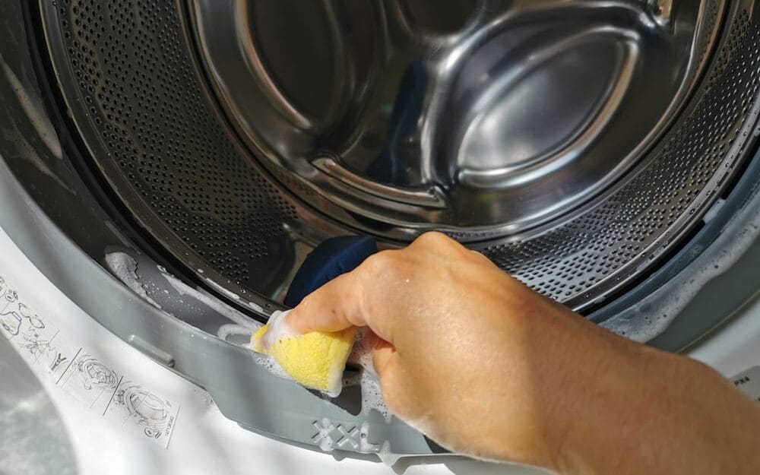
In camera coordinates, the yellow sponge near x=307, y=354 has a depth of 56 cm.
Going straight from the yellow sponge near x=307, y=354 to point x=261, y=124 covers 30 cm.
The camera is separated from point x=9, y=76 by 60 cm.
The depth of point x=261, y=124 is 81 cm.
